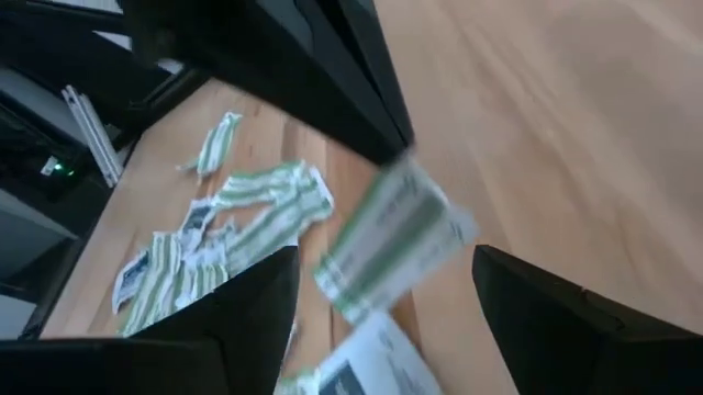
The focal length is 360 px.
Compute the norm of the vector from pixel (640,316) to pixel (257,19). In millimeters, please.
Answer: 100 mm
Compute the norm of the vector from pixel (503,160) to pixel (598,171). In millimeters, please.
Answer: 38 mm
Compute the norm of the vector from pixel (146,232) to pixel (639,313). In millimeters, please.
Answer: 378 mm
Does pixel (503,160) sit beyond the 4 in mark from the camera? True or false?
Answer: True
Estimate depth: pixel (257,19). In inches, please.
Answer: 3.3 in
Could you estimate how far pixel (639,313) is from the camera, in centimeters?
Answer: 6.4 cm
